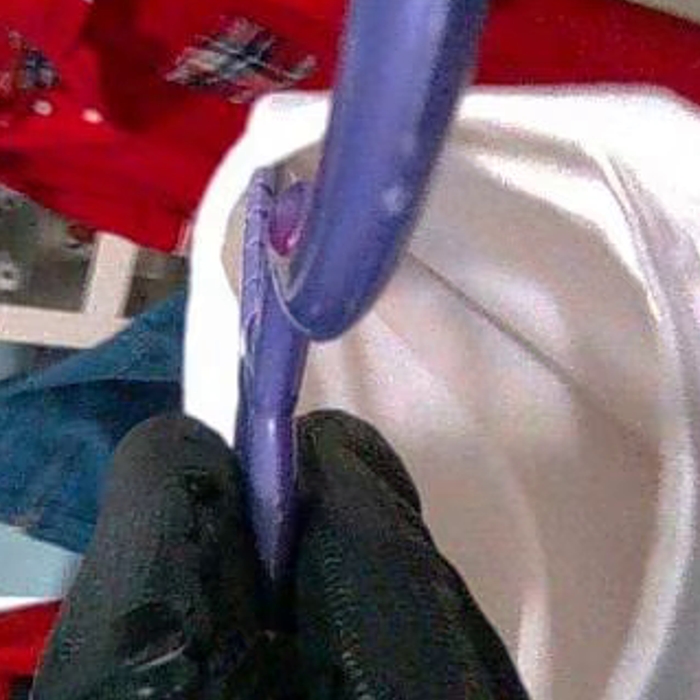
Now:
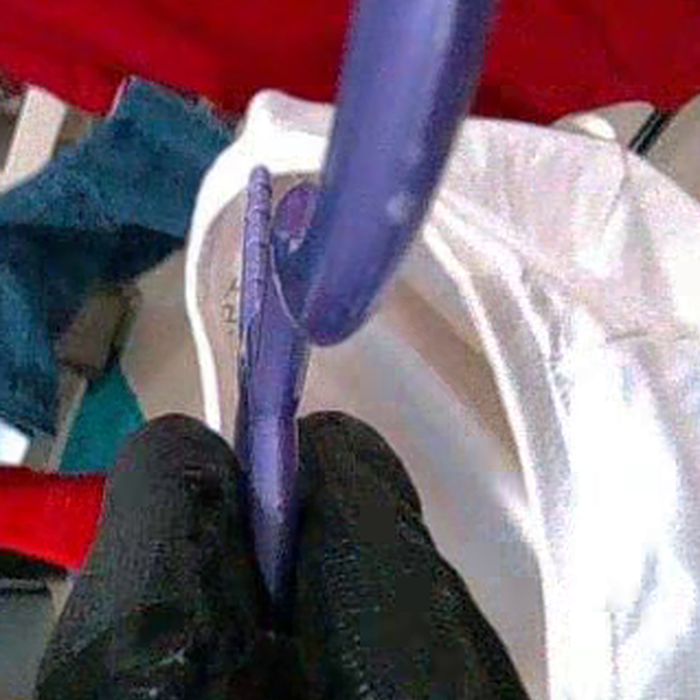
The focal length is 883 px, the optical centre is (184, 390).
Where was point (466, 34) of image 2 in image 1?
on the gripper
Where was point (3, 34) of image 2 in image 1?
[73, 189]
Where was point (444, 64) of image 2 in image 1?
on the gripper
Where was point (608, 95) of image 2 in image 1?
hidden
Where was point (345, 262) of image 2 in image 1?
on the gripper
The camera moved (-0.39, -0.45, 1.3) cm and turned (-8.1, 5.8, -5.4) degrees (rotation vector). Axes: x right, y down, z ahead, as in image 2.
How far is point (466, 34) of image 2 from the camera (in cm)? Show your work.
In image 1: it moves with the camera, so can't triangulate
Depth ≈ 5.0 cm
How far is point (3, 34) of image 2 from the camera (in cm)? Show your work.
In image 1: (73, 189)
Lens distortion: small
With the camera's turn undone = (73, 189) rotated by (8.1, -5.8, 5.4) degrees = (0, 33)
Shift in x = 0 − 3 = -3 px, too small to triangulate
Depth ≈ 66.1 cm
